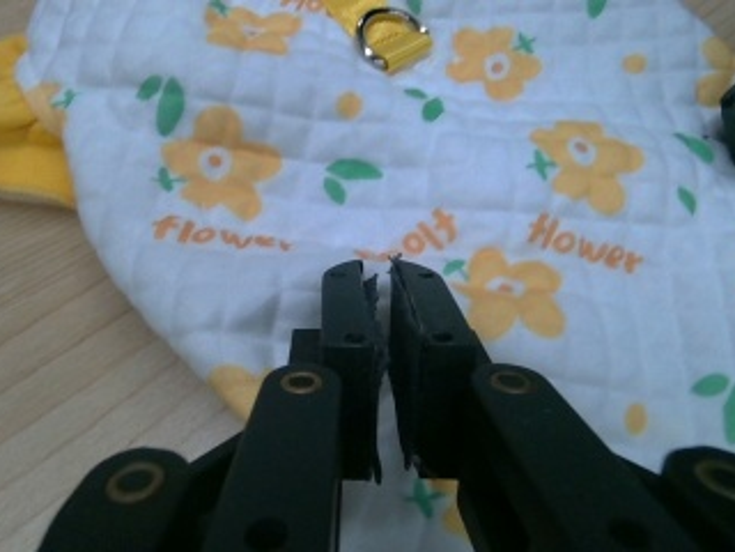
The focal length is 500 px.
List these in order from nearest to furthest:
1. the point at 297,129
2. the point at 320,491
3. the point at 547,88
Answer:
the point at 320,491 → the point at 297,129 → the point at 547,88

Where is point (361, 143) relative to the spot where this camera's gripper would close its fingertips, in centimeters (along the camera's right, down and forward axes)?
(-0.2, -3.8, 0.1)

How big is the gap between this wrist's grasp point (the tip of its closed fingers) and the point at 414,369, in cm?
3.8

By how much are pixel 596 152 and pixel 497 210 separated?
0.032 meters

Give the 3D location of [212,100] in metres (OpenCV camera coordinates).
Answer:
(-0.035, -0.039, 0.109)

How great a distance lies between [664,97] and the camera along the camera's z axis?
0.152 meters

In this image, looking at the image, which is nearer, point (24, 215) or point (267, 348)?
point (267, 348)

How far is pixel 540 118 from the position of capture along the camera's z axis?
135 millimetres

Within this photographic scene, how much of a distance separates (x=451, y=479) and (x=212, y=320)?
0.164 feet

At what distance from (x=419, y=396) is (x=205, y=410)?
2.19 inches

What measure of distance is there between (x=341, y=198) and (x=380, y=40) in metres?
0.063

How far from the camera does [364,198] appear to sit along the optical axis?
110mm

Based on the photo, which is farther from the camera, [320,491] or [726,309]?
[726,309]

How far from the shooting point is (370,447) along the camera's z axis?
0.077 metres

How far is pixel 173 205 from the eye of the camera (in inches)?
3.96

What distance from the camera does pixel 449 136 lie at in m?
0.119

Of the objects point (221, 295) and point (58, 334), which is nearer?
point (221, 295)

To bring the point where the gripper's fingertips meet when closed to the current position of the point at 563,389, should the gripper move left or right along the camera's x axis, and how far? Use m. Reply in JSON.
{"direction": "right", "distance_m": 0.035}

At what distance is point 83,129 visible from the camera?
10.6cm

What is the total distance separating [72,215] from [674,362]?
0.146 m

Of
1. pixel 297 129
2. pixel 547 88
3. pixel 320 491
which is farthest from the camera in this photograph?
pixel 547 88

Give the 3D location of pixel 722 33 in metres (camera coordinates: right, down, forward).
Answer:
(0.126, -0.086, 0.188)

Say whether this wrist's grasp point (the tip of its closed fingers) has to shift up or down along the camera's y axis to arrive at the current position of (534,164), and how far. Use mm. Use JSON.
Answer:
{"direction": "up", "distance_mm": 33}

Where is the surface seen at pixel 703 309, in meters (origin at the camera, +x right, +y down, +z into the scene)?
(0.068, 0.007, 0.107)

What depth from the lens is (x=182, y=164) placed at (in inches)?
4.19

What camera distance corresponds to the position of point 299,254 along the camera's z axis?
0.327ft
